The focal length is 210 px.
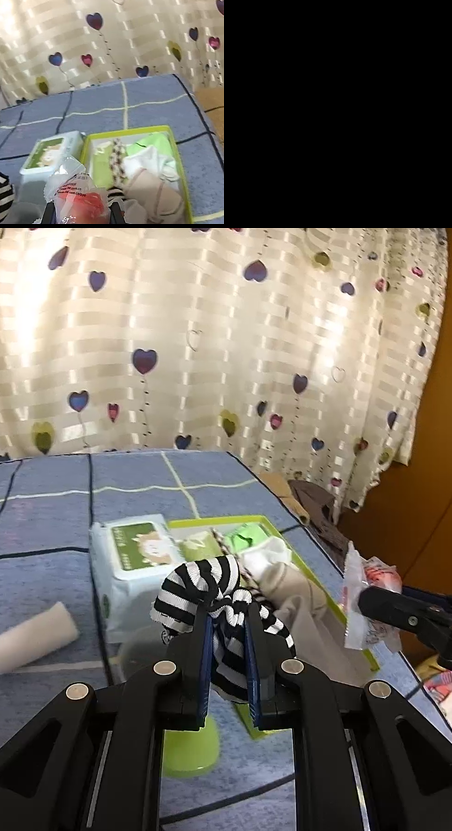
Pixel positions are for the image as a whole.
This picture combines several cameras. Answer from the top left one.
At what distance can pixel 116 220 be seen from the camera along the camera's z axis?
0.308ft

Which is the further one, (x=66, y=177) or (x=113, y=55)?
(x=113, y=55)

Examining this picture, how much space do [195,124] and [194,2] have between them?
0.438 meters

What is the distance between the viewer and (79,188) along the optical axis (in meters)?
0.106

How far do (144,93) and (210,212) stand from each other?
377 millimetres

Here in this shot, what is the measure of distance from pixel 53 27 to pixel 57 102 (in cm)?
25.5

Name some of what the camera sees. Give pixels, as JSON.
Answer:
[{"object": "clear plastic packet", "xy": [81, 205]}]

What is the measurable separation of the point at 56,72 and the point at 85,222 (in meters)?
0.629

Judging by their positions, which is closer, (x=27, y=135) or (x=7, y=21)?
(x=27, y=135)

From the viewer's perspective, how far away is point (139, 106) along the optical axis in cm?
50.4

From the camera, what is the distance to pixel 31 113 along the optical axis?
607mm

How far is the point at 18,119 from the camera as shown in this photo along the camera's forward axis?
598 millimetres

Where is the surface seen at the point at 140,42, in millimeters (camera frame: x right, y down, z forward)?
(97, -231, 653)

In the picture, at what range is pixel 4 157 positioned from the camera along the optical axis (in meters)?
0.441

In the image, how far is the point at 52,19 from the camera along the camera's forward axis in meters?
0.610

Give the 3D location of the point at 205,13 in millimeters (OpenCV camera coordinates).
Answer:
(329, -350, 598)

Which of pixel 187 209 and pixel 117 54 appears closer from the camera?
pixel 187 209

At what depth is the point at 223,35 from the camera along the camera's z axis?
2.099 feet
